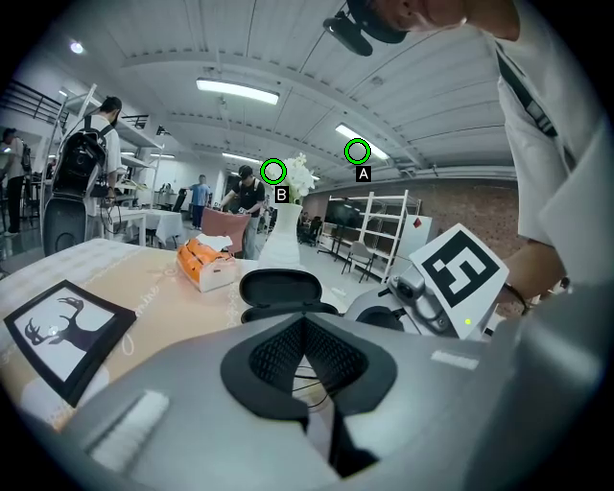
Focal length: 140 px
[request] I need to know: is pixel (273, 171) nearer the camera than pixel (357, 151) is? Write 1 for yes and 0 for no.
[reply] 1
